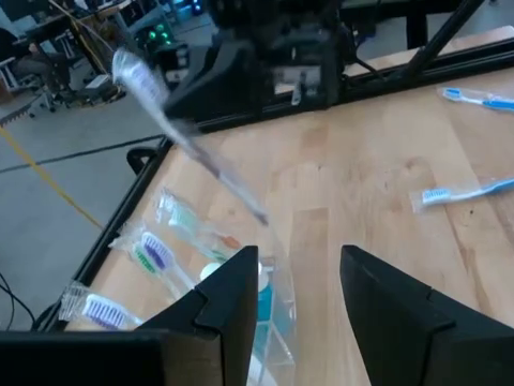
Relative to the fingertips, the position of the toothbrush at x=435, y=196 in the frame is higher.
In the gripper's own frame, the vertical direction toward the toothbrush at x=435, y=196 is down.
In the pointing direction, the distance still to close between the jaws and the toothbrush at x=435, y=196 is 0.302 m.
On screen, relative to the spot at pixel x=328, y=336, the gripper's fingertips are higher.
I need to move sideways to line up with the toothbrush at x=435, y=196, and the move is 0.197 m right.
